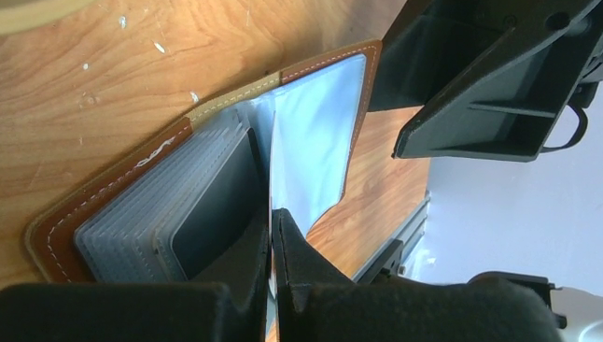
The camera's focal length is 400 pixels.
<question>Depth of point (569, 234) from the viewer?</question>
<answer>Around 58.7 cm.</answer>
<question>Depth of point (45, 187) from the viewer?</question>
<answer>Around 9.1 cm.</answer>
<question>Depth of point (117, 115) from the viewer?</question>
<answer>Around 10.5 cm.</answer>
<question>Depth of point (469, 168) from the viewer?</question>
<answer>Around 62.8 cm.</answer>
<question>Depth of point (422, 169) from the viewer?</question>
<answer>Around 54.1 cm.</answer>
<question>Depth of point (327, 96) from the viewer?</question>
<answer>Around 16.8 cm.</answer>
